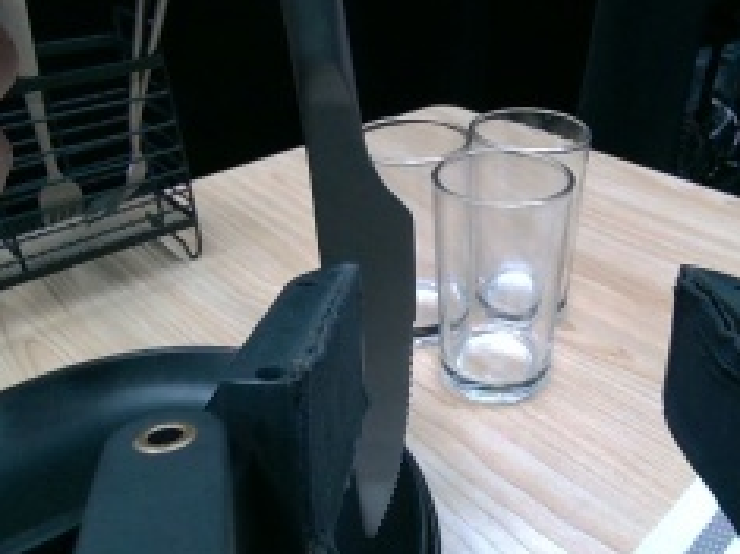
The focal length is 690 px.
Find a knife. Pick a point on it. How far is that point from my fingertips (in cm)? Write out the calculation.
Where the fingertips would meet: pixel (515, 336), depth ≈ 11.2 cm
Knife: pixel (347, 215), depth ≈ 15.0 cm
Ahead = object depth - fingertip depth = 15.0 - 11.2 = 3.8 cm
Right of the fingertips ≈ -3.4 cm
Down from the fingertips ≈ -2.4 cm
Distance = sqrt(ahead^2 + right^2 + down^2) = sqrt(3.8^2 + (-3.4)^2 + (-2.4)^2) = 5.6 cm
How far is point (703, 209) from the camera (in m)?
0.523
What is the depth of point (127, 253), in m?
0.458
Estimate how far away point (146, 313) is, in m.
0.400
